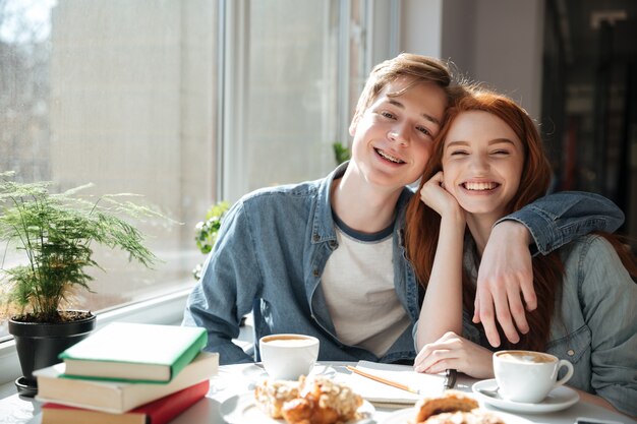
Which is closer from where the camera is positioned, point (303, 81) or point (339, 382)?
point (339, 382)

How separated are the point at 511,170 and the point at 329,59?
1.80 meters

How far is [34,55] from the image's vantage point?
1520mm

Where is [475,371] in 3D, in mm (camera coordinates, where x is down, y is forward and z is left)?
(291, 1271, -286)

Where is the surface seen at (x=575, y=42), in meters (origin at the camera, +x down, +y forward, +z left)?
(-2.49, 10.22, -3.76)

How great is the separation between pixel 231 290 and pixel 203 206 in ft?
2.32

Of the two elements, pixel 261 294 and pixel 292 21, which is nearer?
pixel 261 294

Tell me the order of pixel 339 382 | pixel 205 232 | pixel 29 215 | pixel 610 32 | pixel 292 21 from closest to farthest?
pixel 339 382 → pixel 29 215 → pixel 205 232 → pixel 292 21 → pixel 610 32

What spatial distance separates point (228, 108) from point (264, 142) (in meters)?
0.33

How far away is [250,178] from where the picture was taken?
2.52 m

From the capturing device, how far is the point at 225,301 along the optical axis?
157 cm

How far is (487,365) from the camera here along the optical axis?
128cm

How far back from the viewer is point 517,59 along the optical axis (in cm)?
401

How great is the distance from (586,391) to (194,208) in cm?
130

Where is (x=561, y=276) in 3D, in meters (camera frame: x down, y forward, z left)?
(0.13, 1.42, -0.49)

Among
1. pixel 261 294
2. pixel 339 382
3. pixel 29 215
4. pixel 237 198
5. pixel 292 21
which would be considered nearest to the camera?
pixel 339 382

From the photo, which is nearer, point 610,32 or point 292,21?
point 292,21

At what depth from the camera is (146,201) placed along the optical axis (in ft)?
6.36

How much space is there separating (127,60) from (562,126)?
9.47 metres

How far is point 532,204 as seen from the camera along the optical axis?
144 cm

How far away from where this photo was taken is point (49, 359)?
3.95ft

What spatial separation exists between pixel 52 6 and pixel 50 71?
0.48ft

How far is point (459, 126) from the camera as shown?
1.56 metres
